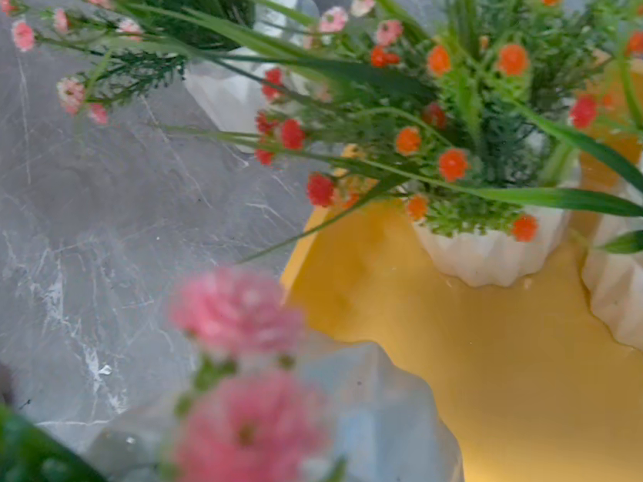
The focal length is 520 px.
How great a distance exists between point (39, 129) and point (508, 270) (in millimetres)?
373

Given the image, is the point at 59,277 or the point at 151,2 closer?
the point at 151,2

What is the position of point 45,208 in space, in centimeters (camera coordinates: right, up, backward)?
(-19.2, 1.8, -42.2)

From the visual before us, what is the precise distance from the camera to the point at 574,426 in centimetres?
24.4

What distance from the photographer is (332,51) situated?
0.19 metres

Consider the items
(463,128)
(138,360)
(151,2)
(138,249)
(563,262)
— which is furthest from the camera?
(138,249)

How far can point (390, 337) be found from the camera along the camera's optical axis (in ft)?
0.97

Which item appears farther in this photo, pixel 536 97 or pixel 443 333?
pixel 443 333

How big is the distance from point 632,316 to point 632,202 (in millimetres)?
67

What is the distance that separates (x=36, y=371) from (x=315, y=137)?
29.0 centimetres

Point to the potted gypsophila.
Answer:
(380, 455)

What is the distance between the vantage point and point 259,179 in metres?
0.37

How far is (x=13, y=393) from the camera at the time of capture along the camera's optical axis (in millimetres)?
370

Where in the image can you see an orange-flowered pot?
(484,254)

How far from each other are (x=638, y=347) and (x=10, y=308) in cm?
40.2

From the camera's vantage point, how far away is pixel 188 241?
0.37 meters

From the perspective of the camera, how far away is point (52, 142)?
0.45 m

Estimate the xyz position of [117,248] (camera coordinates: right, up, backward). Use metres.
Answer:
(-0.134, -0.007, -0.388)

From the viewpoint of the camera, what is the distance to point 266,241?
1.157 feet
